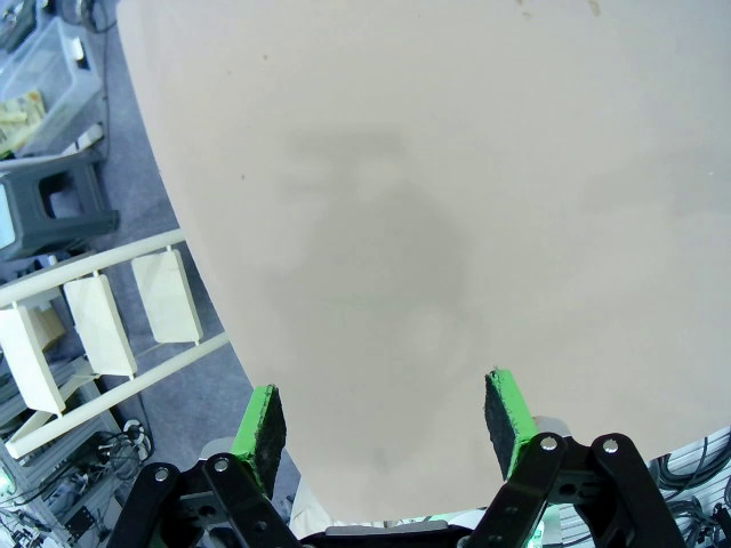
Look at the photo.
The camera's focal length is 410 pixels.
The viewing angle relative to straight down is 21°.
